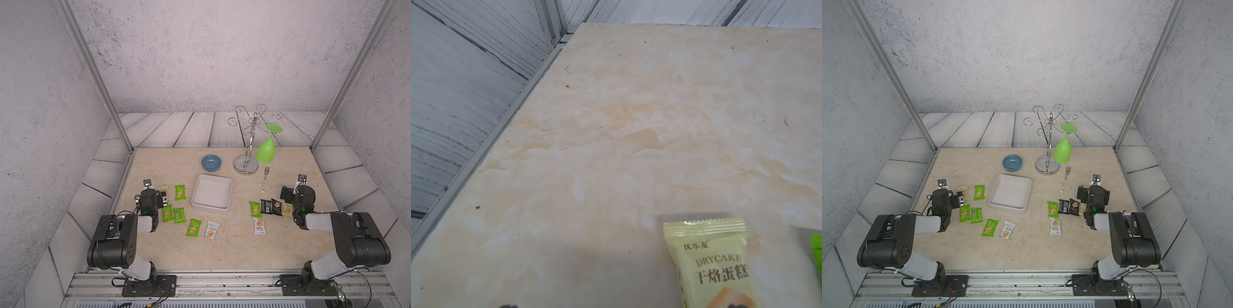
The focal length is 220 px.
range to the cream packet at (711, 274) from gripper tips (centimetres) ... 7.1
